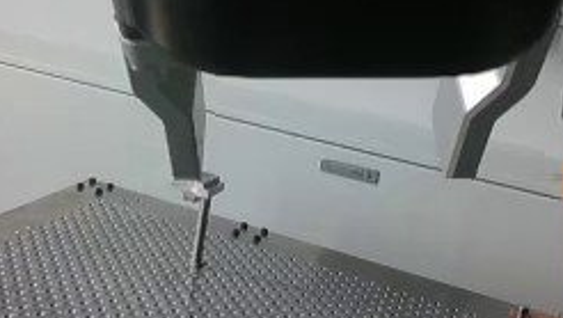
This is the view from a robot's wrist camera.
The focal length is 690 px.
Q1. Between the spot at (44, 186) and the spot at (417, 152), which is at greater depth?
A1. spot at (44, 186)

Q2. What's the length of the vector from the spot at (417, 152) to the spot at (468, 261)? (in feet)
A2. 0.8

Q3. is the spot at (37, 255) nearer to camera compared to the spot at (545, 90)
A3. yes

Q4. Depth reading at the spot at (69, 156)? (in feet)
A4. 5.2

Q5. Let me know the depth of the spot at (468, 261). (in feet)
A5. 4.4

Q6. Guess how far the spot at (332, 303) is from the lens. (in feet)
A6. 2.5

